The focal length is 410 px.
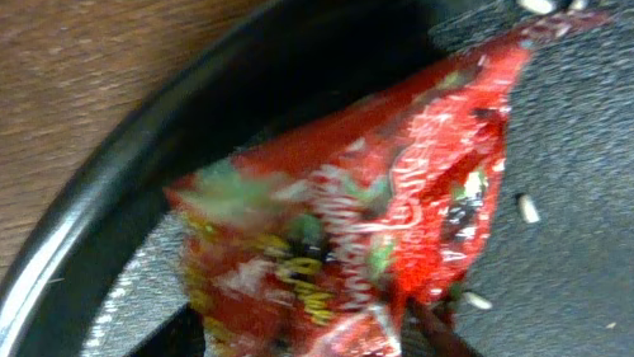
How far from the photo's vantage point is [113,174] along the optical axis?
0.078 m

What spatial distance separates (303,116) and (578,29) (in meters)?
0.052

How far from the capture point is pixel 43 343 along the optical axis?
0.309 ft

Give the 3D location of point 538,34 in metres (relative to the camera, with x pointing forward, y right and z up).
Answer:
(0.074, 0.039, 0.026)

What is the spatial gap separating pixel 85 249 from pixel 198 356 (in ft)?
0.108

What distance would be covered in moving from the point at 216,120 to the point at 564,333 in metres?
0.096

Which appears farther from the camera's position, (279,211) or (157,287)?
(157,287)

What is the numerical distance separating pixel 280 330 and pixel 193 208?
3.0 cm

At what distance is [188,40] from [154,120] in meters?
0.017

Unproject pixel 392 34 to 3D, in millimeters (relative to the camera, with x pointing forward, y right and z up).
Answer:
(73, 13, 25)

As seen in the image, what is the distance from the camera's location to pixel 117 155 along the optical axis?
78mm

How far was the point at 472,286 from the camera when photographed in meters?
0.097

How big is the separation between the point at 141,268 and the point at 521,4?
0.094 meters

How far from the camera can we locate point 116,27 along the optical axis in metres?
0.079

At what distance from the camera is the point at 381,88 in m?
0.080

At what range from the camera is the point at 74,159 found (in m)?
0.089

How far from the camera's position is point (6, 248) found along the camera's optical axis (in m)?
0.098

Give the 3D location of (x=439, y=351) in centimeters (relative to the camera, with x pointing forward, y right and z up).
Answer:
(7.1, 2.1, -2.9)

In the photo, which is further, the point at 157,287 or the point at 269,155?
the point at 157,287

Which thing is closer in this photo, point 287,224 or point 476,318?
point 287,224

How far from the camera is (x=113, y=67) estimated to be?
0.268 feet
